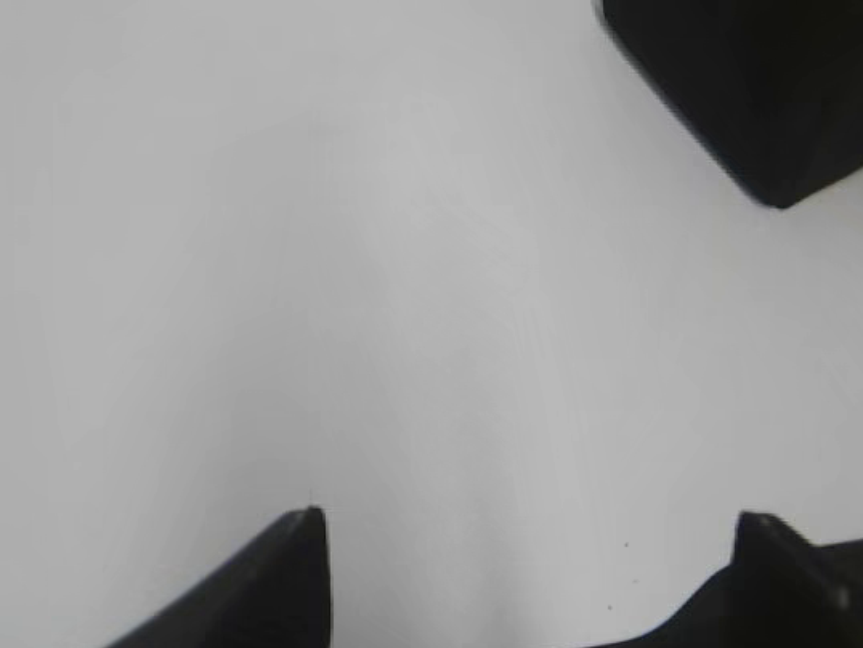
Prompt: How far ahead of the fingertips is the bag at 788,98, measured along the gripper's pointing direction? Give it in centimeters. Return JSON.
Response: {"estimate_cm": 26.7}

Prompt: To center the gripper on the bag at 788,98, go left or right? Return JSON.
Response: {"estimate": "right"}

